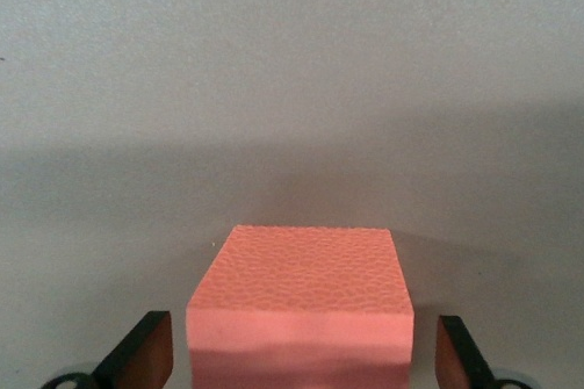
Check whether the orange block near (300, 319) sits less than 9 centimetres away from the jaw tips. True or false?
true
